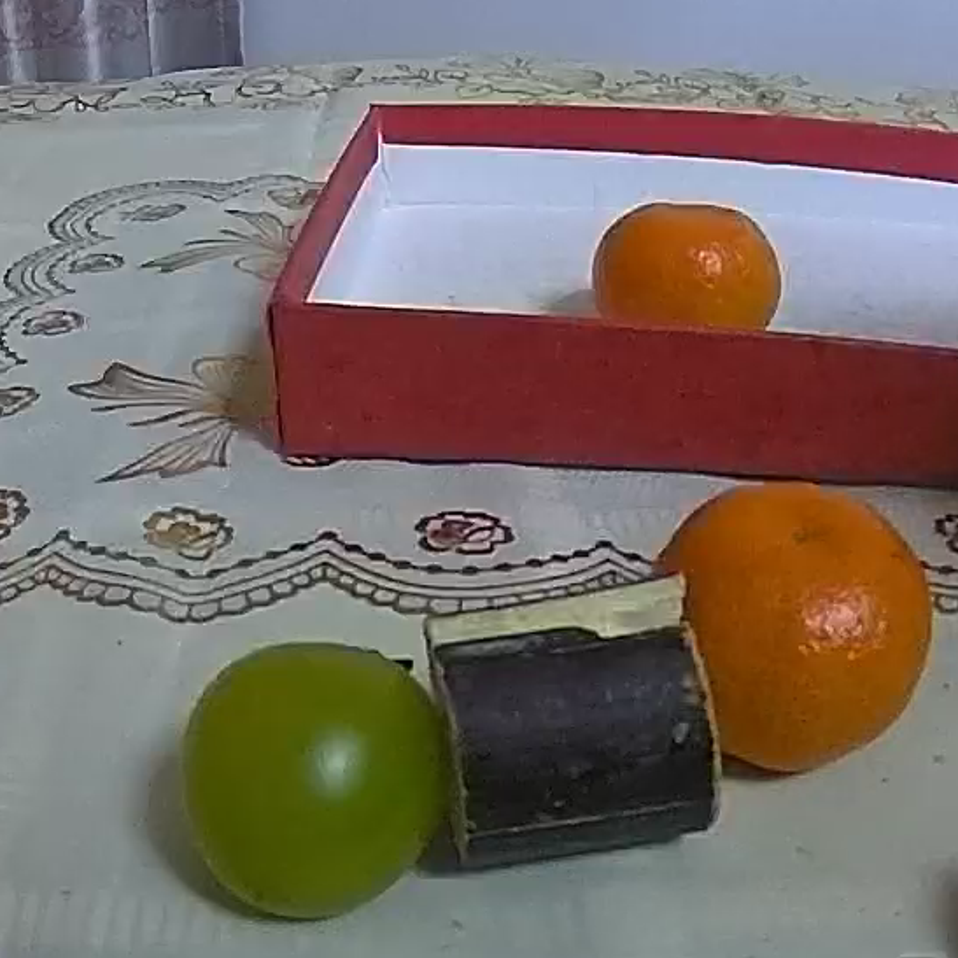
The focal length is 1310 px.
Is the orange at [810, 610] positioned on the right or on the left of the green tomato at [312, 752], as seen in the image?
Answer:
right
Does the green tomato at [312, 752] have a width larger than 7 centimeters? (yes/no)
Answer:
no
